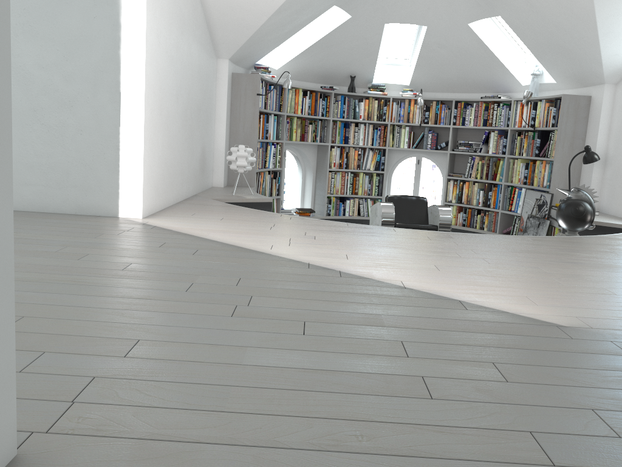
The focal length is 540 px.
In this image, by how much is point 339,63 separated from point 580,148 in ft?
11.3

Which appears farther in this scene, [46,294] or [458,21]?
[458,21]

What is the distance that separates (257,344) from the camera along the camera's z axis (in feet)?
5.42

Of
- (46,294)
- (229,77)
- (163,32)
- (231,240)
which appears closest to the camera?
(46,294)

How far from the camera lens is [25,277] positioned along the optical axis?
2.20 meters

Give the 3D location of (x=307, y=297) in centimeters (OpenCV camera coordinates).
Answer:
(-2, 32, 218)

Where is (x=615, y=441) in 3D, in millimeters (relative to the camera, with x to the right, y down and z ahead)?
(688, 507, 1218)

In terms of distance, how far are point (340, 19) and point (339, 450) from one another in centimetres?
665

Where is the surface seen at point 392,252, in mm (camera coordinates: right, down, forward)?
(483, 209, 3186)

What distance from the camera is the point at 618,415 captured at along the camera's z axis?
1.35m

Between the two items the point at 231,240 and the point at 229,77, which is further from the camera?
the point at 229,77

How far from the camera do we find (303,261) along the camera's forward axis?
9.23ft

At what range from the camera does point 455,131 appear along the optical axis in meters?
8.21

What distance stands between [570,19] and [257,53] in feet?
11.4

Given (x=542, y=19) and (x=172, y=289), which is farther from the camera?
(x=542, y=19)

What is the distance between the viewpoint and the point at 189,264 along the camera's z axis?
2.58 metres

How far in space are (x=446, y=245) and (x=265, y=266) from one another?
142 centimetres

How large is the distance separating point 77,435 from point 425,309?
138 cm

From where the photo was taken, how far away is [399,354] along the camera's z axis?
1.64m

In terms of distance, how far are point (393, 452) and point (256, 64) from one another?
21.2 feet

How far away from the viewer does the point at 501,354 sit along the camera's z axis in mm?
1700

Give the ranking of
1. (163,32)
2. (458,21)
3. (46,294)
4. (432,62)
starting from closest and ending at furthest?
(46,294)
(163,32)
(458,21)
(432,62)

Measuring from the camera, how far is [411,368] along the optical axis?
1549 millimetres
